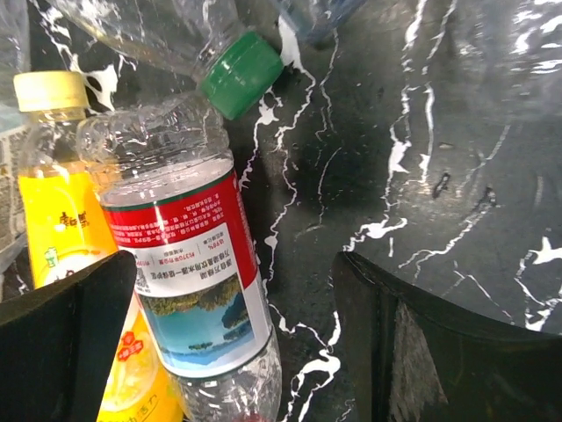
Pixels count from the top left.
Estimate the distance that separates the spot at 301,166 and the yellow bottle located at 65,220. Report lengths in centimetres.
11.6cm

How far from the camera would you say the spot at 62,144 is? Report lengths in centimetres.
17.2cm

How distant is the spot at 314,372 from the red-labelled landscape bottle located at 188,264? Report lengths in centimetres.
13.6cm

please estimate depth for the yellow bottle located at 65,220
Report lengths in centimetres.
17.0cm

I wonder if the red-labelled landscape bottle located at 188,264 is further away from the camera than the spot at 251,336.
No

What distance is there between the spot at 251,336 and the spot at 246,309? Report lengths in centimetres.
1.5cm

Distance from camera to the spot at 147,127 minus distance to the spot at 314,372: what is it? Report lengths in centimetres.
-10.5cm

